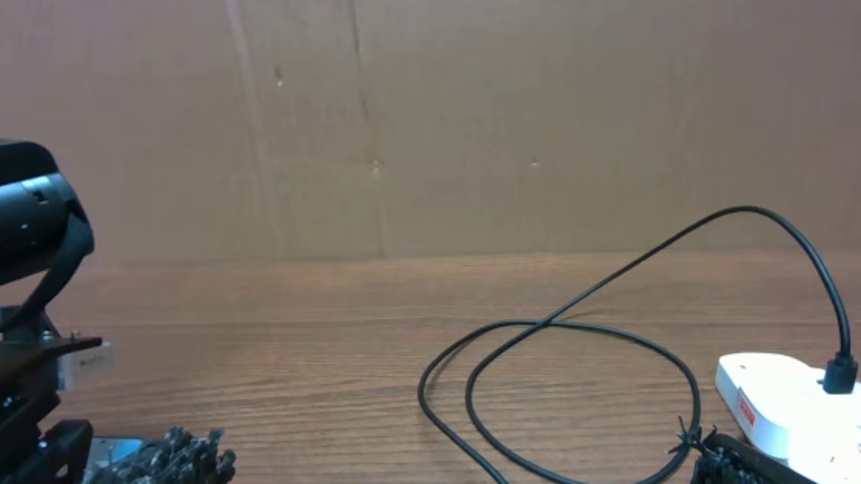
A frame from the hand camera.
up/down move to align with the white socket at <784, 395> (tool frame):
down 13 centimeters
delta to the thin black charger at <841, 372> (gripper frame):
right 24 centimeters, down 11 centimeters, forward 18 centimeters
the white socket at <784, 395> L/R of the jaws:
right
